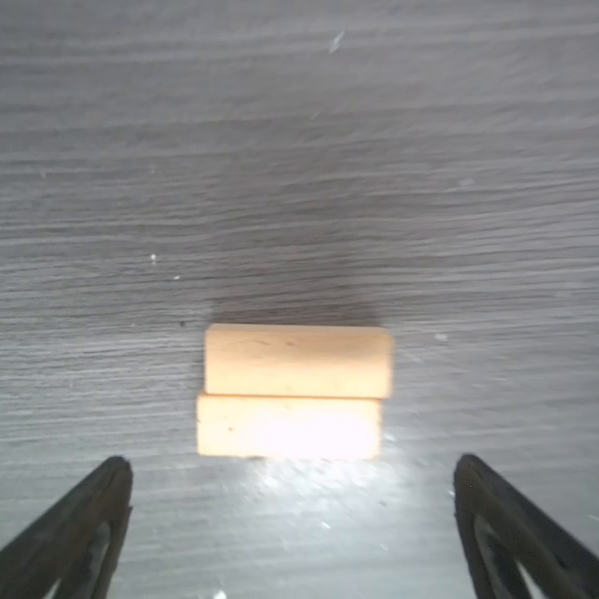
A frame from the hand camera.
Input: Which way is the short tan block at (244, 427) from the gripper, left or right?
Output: left
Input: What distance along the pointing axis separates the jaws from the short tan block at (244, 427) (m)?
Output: ~0.036 meters
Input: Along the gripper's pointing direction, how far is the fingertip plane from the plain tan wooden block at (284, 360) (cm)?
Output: ~4.7 centimeters
